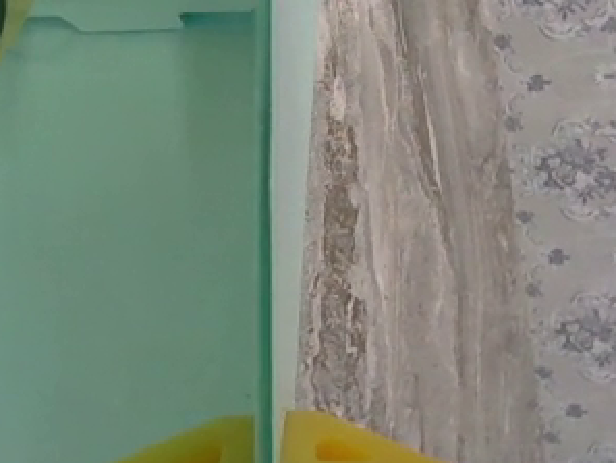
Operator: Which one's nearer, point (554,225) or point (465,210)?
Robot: point (465,210)
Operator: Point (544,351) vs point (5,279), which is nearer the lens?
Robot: point (5,279)
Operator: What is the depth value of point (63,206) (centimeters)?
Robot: 13.1 cm
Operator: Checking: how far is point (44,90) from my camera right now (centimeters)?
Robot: 12.9 cm
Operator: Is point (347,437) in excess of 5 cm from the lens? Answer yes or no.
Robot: yes
